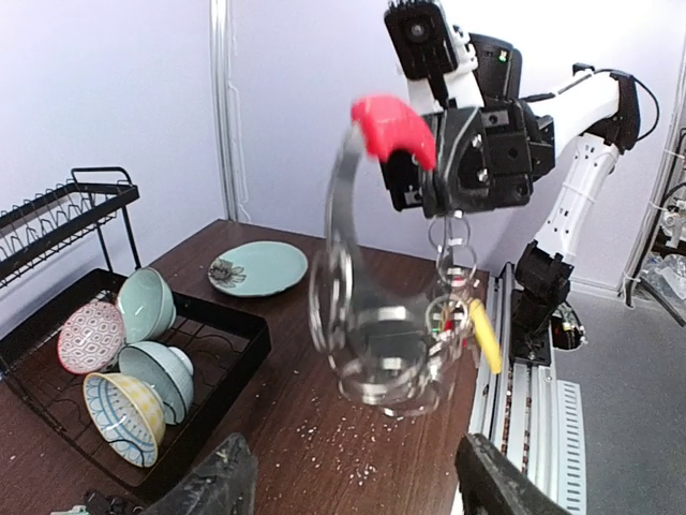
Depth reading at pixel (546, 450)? 0.368 m
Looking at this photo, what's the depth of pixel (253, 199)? 0.938 m
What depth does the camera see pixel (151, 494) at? 0.269 m
